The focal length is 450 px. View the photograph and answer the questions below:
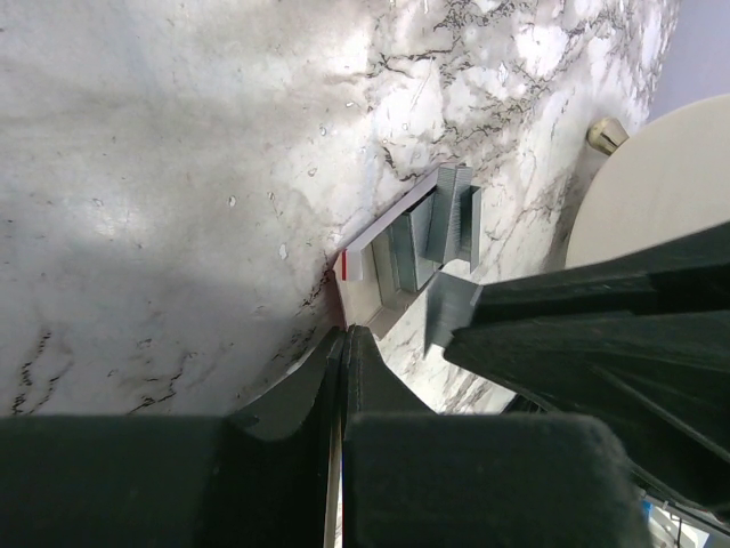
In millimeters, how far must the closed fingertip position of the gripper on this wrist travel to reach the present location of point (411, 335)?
66

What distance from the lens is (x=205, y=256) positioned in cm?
10.6

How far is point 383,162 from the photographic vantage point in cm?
15.1

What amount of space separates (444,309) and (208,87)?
80 millimetres

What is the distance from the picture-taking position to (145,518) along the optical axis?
0.095 feet

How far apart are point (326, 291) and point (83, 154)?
0.082 m

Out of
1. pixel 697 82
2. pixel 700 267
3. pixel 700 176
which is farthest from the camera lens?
pixel 697 82

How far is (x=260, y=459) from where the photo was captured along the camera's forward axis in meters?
0.043

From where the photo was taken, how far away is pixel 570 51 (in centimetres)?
26.5

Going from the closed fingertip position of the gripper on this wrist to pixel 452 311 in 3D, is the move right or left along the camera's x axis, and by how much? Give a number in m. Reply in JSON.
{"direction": "right", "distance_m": 0.030}

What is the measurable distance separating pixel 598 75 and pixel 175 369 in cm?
35.3

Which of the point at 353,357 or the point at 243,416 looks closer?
the point at 243,416

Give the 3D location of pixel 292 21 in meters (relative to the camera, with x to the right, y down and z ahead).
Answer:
(-0.018, -0.061, 0.105)

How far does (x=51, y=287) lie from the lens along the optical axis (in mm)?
82

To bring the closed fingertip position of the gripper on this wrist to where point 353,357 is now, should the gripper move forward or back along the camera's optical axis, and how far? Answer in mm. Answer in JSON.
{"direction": "back", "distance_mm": 38}

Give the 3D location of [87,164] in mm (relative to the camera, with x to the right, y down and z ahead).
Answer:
(-51, -21, 80)

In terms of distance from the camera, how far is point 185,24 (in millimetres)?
86

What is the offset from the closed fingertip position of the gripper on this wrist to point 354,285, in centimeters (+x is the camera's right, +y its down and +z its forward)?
(0.2, -1.6, 0.6)

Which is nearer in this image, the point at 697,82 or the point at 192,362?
the point at 192,362

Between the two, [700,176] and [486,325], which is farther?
[700,176]

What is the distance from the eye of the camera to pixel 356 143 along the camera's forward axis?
13.7 centimetres

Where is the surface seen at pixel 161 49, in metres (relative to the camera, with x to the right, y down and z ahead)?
(-0.040, -0.044, 0.084)

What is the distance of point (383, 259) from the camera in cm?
16.4

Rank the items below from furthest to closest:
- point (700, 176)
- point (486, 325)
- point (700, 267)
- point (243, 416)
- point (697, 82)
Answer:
point (697, 82), point (700, 176), point (486, 325), point (700, 267), point (243, 416)

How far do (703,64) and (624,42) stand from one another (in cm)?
28.6

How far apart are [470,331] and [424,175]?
0.255ft

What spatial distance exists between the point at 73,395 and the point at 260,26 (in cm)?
8.9
